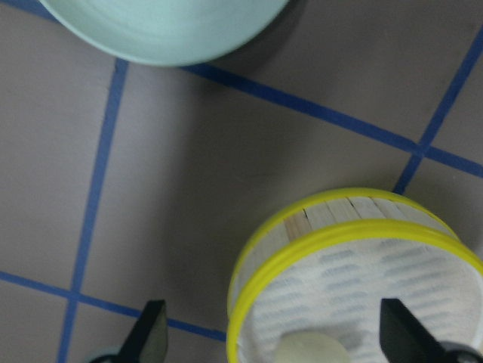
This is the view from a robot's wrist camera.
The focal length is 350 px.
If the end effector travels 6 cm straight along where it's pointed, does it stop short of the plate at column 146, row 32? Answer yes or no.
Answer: Yes
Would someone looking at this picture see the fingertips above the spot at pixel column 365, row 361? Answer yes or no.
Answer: Yes.
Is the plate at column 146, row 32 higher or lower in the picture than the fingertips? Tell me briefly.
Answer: The plate at column 146, row 32 is higher in the picture.
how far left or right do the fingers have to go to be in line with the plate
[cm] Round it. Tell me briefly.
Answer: 8 cm left or so.
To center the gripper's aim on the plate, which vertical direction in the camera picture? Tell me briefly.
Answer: Up, in the camera frame.
